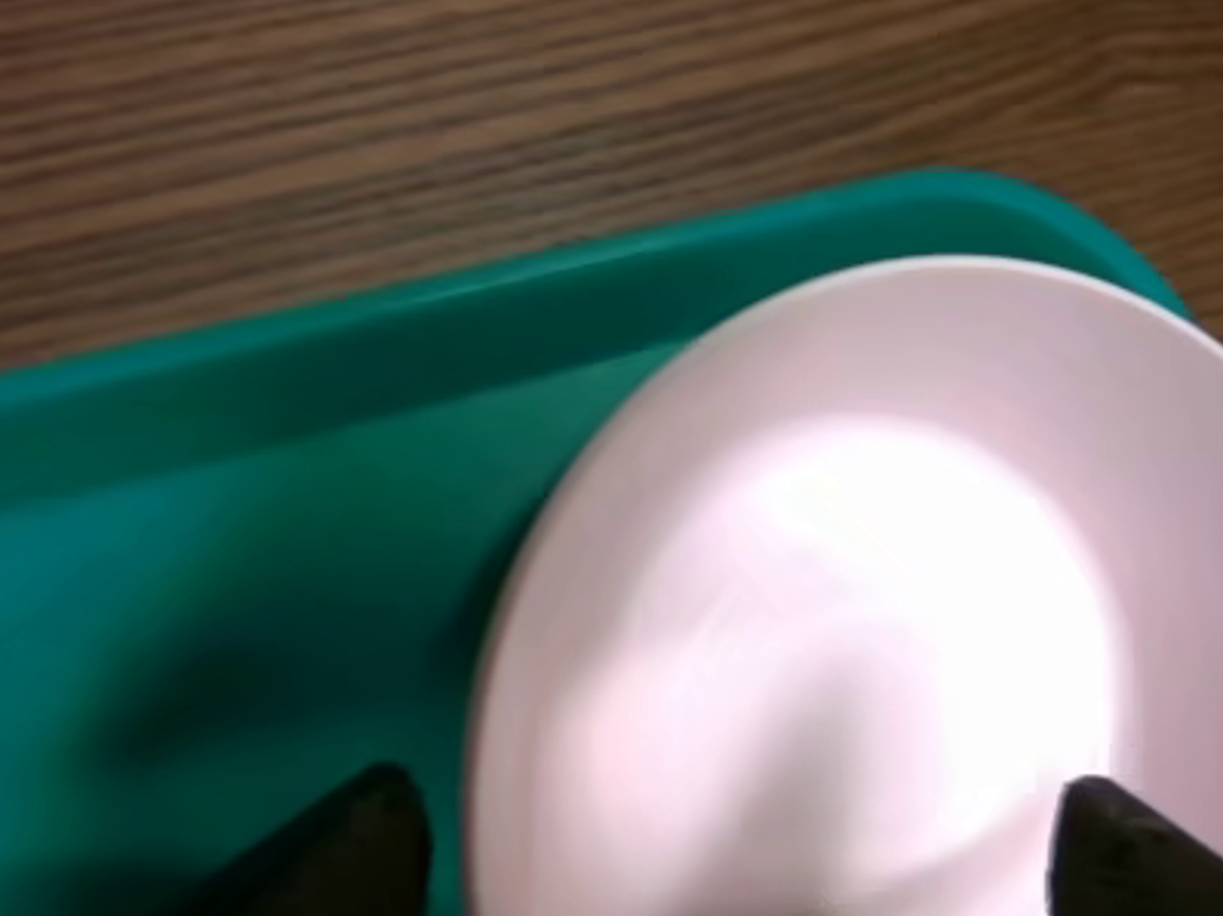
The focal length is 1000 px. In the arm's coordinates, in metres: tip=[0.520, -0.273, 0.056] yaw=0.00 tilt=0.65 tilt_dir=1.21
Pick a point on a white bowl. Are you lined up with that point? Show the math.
White bowl: at (957, 557)
Spot straight below the gripper: (656, 755)
Offset right in the picture ≈ 0.044 m
Offset up in the picture ≈ 0.028 m
Picture right, in the arm's axes = (cos(yaw), sin(yaw)) = (cos(0.00), sin(0.00)) = (1.000, 0.000)
Picture up, in the arm's axes = (-sin(yaw), cos(yaw)) = (0.000, 1.000)
Move = offset right × picture right + offset up × picture up = 0.044 × (1.000, 0.000) + 0.028 × (0.000, 1.000) = (0.044, 0.028) m
New position = tip + move = (0.520, -0.273) + (0.044, 0.028) = (0.564, -0.245) m
Distance to move = √(0.044² + 0.028²) = 0.052 m
Lined up (within 0.02 m)? 0.052 ≥ 0.02, so no
